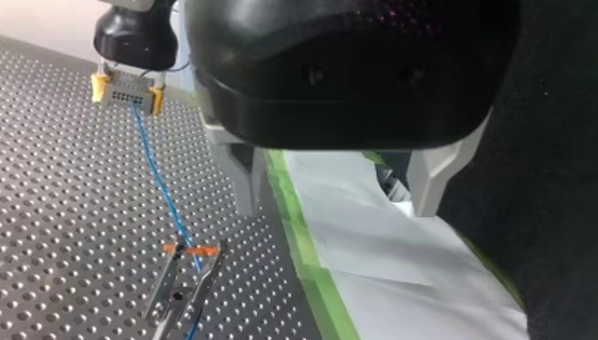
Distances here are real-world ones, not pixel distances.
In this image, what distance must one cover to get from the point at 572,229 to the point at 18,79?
852mm

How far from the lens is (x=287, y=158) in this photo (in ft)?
2.662

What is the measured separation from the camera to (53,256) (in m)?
0.415

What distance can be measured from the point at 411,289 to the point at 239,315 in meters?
0.287

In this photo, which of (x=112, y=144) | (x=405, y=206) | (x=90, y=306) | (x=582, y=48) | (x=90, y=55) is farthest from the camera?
(x=405, y=206)

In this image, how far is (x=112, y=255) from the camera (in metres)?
0.445

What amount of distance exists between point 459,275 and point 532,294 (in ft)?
0.378

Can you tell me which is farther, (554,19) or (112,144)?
(554,19)

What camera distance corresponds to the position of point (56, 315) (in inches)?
14.36

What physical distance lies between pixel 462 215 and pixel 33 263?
0.718m

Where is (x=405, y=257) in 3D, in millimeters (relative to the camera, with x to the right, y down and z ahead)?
(168, 139, 706)

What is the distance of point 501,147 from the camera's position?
0.793 meters

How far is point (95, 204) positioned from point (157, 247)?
0.086 meters

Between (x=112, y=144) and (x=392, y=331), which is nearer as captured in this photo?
(x=392, y=331)

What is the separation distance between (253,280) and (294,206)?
0.193 m

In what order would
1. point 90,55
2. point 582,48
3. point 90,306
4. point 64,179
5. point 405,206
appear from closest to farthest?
point 90,306 → point 64,179 → point 582,48 → point 90,55 → point 405,206

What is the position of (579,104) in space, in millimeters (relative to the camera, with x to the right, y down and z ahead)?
(437, -102, 701)

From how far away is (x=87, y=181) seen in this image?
52.1 cm

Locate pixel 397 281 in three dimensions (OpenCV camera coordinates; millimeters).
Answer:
(140, 158, 629)

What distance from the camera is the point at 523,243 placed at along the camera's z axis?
769 millimetres

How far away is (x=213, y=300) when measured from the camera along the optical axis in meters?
0.447

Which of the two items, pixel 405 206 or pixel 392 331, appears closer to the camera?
pixel 392 331

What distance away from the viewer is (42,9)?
0.806 m
